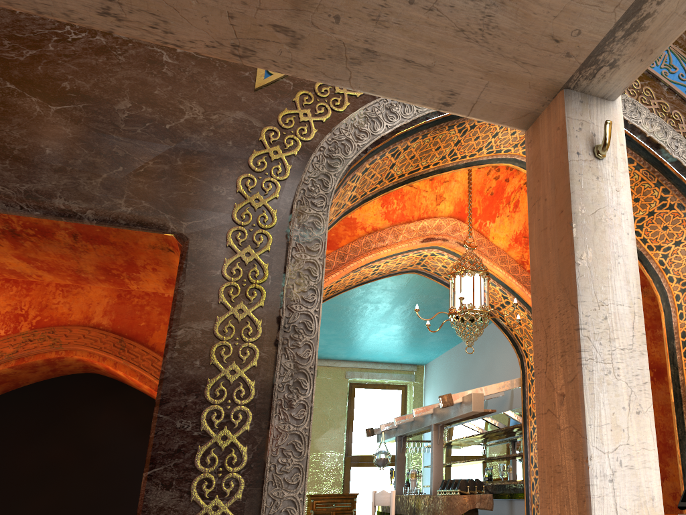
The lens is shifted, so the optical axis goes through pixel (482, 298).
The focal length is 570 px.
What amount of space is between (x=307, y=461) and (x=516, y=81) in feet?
7.37

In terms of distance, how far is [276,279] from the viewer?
3.33 m

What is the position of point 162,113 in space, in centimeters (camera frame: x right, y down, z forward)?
(-189, -109, 335)

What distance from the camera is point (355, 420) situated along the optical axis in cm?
1416

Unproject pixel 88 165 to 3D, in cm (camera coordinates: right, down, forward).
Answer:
(-215, -72, 311)

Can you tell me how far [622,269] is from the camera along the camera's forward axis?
1592 millimetres

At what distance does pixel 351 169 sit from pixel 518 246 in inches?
172

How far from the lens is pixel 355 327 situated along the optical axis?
1145 cm

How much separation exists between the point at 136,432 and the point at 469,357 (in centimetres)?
700

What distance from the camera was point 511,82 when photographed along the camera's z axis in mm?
1680

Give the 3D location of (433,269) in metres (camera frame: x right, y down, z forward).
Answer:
(-0.69, -0.42, 8.25)

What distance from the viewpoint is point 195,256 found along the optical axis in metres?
3.19

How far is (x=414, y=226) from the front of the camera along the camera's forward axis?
285 inches

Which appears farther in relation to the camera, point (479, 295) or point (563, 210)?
point (479, 295)

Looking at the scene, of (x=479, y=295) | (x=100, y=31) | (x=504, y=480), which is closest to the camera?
(x=100, y=31)

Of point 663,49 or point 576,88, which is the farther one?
point 576,88

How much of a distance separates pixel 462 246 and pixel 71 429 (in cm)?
478

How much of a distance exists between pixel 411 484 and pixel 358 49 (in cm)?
1036

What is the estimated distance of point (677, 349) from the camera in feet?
18.5

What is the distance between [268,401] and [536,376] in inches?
78.7

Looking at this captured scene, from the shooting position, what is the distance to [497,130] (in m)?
4.92

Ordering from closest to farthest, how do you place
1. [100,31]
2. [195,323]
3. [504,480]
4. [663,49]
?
[663,49] < [195,323] < [100,31] < [504,480]
